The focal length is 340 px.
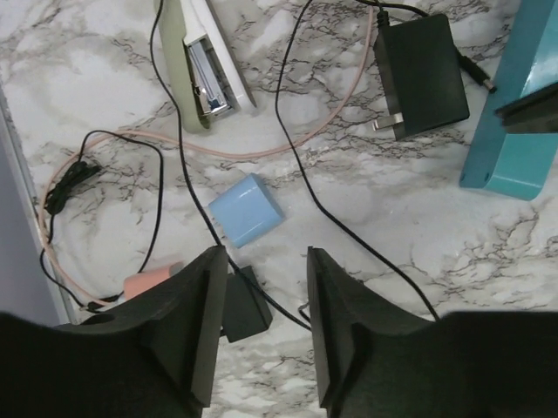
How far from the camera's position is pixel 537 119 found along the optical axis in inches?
4.25

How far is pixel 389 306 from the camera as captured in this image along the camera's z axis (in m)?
0.084

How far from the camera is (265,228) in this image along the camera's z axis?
25.3cm

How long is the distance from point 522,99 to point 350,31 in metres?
0.178

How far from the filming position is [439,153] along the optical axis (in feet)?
0.836

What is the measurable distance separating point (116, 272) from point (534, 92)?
31.2 cm

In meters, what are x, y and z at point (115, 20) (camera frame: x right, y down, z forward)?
(-0.139, -0.161, 0.281)

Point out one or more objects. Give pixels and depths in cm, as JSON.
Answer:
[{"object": "black plug", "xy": [424, 74], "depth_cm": 22.3}]

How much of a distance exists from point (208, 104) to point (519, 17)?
22.6 cm

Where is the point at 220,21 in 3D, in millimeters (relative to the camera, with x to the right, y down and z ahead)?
(-49, -152, 269)

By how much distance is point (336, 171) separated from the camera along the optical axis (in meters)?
0.267

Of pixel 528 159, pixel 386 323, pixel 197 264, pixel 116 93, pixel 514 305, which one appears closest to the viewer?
pixel 386 323

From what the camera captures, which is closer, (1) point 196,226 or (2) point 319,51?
(2) point 319,51

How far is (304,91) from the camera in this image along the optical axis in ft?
0.869

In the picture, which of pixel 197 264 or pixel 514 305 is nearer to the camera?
pixel 197 264

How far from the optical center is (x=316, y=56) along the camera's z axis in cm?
26.1

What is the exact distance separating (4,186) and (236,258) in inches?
9.48

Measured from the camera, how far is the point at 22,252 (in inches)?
12.65
